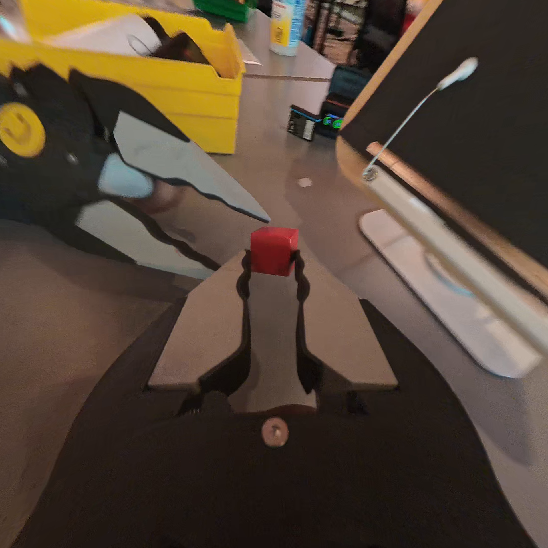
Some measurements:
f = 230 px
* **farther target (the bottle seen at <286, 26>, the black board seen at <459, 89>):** the bottle
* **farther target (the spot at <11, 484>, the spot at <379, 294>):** the spot at <379, 294>
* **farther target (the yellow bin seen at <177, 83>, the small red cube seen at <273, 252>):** the yellow bin
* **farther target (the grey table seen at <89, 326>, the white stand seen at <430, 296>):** the white stand
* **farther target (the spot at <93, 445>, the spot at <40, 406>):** the spot at <40, 406>
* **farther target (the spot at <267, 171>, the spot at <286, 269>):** the spot at <267, 171>
